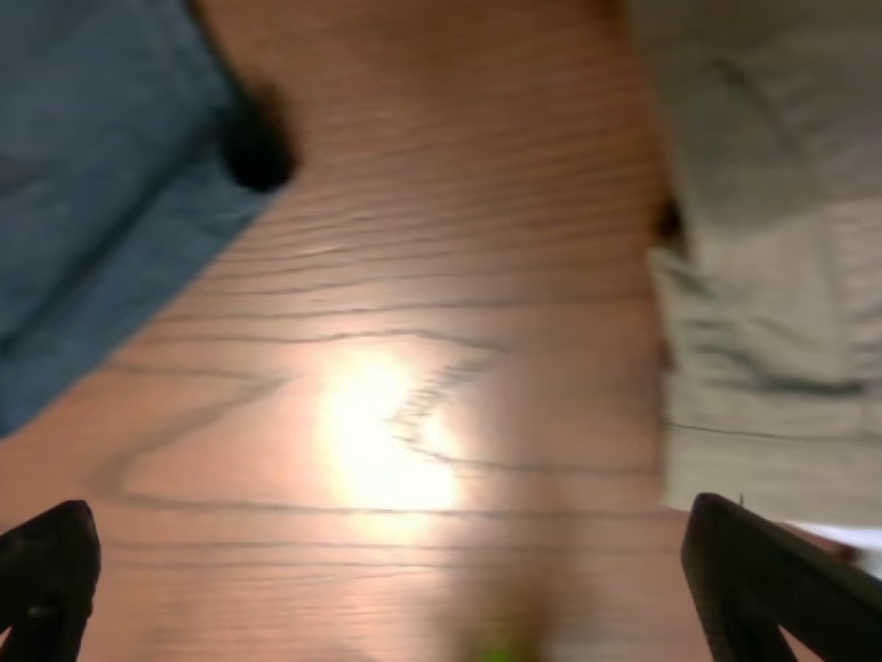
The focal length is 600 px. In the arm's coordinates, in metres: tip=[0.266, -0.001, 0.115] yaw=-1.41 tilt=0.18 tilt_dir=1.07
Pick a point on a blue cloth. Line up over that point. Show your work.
Blue cloth: at (46, 157)
Spot straight below the gripper: (437, 316)
Error right in the image ≈ -0.143 m
Error up in the image ≈ 0.054 m
Image right, in the arm's axes = (cos(yaw), sin(yaw)) = (cos(-1.41), sin(-1.41)) = (0.160, -0.987)
Image up, in the arm's axes = (-sin(yaw), cos(yaw)) = (0.987, 0.160)
Move = error right × image right + error up × image up = -0.143 × (0.160, -0.987) + 0.054 × (0.987, 0.160) = (0.030, 0.150) m
Goal = tip + move = (0.266, -0.001) + (0.030, 0.150) = (0.296, 0.149) m
Length of the move = √(0.030² + 0.150²) = 0.153 m
Lined up to begin with (within 0.02 m)? 0.153 ≥ 0.02, so no
